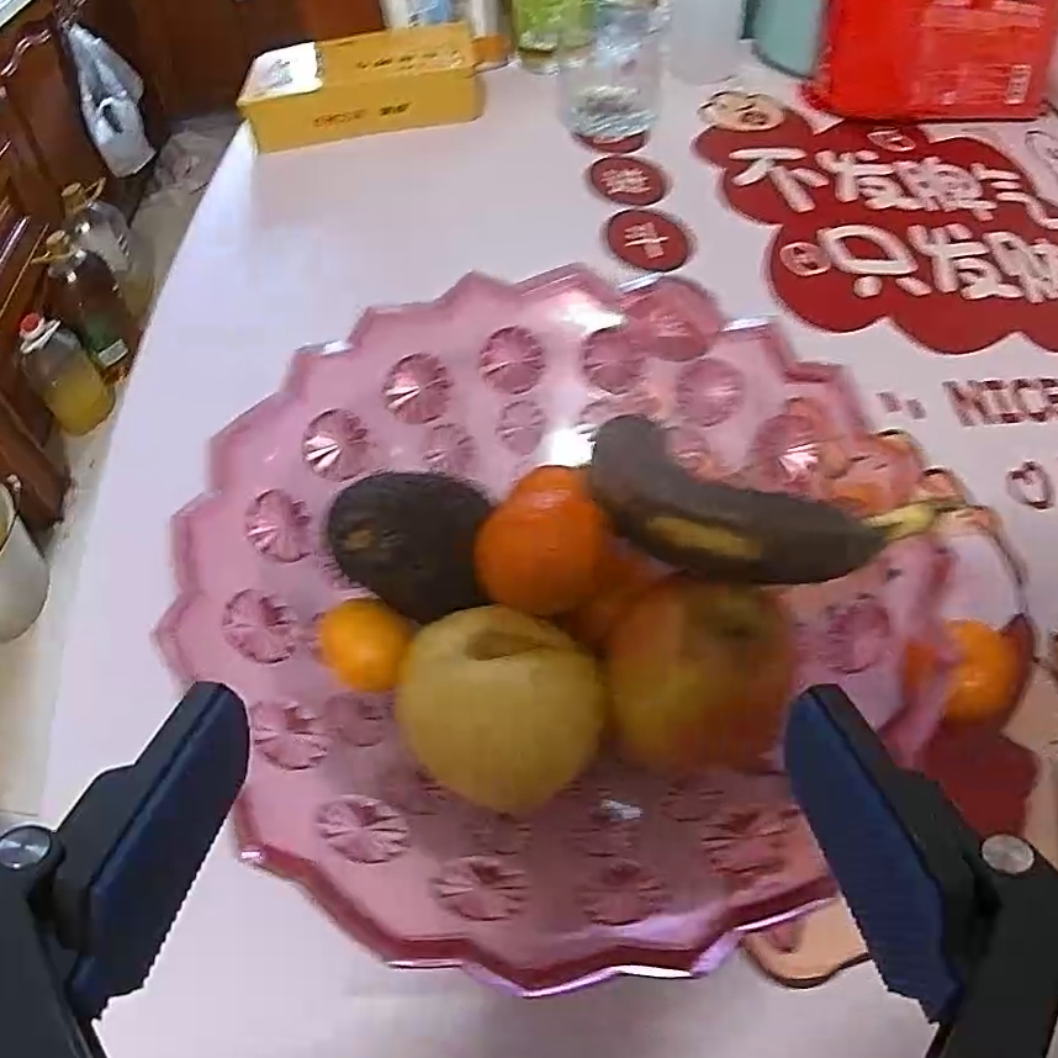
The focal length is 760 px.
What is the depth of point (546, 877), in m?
0.215
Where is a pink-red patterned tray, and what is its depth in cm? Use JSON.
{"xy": [638, 871], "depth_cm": 21.3}
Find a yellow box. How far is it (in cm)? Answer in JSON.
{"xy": [391, 80], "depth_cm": 49.8}
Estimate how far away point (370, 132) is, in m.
0.529
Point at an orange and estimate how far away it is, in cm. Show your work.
Location: (364, 636)
Edges: (345, 683), (377, 599)
Span in pixels = √((377 − 345)² + (683 − 599)²) = 90 px
Physical span ≈ 3.2 cm
Distance from the camera = focal length × physical span ÷ span in pixels = 760 × 3.2 ÷ 90 = 27.0 cm
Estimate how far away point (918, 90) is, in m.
0.498
